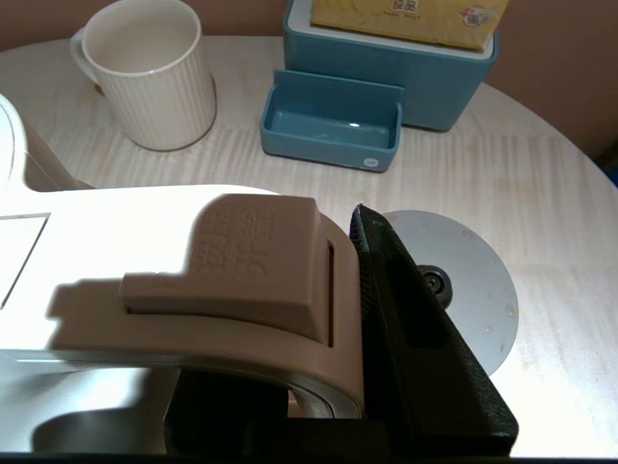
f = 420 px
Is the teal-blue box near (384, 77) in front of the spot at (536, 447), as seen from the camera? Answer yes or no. No.
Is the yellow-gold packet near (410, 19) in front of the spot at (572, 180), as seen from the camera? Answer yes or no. Yes.
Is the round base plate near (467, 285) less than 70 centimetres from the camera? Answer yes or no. Yes.
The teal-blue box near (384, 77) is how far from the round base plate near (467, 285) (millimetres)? 181 millimetres.
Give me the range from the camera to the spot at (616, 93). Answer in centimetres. 58.7 centimetres.
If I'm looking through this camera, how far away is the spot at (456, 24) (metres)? 0.309 metres.
